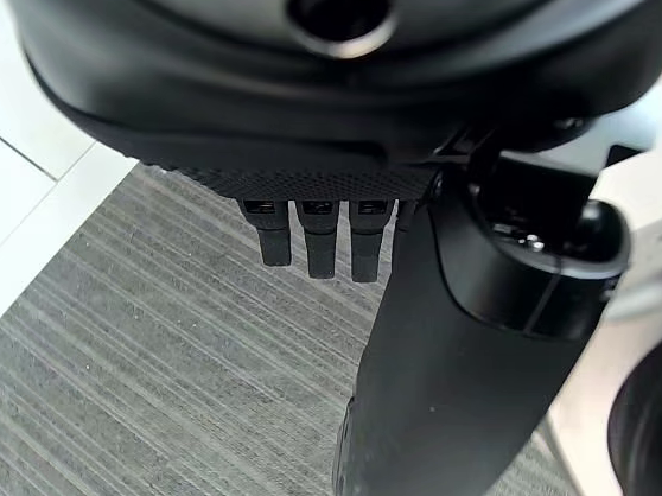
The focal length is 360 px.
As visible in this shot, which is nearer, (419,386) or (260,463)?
(419,386)

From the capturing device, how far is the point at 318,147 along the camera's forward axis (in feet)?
0.195

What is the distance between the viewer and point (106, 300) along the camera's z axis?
649mm

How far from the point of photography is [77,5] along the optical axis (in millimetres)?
45

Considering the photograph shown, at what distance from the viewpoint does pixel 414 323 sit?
0.203ft

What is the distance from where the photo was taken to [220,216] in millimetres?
690

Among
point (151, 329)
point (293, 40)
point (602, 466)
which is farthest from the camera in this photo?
point (151, 329)

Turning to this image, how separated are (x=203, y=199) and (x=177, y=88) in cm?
69.3

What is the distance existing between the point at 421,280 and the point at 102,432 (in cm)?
70.1

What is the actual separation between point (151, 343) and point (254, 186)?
2.069ft

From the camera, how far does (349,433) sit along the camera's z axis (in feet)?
0.304

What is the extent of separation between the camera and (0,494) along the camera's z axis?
0.554 m

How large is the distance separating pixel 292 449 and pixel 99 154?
601 millimetres

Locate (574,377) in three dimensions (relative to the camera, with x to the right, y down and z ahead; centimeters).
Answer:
(10.6, 5.6, 14.7)

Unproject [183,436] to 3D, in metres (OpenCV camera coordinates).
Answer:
(-0.232, 0.297, 0.565)

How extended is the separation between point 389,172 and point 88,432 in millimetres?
716

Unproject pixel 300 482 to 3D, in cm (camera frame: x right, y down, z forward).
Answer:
(-4.6, 35.6, 53.0)

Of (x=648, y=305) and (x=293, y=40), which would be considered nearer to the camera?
(x=293, y=40)

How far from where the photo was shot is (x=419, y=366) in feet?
0.207

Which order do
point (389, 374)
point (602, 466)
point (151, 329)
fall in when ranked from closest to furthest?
1. point (389, 374)
2. point (602, 466)
3. point (151, 329)

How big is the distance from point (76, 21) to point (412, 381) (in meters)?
0.073

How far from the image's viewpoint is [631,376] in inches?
5.23
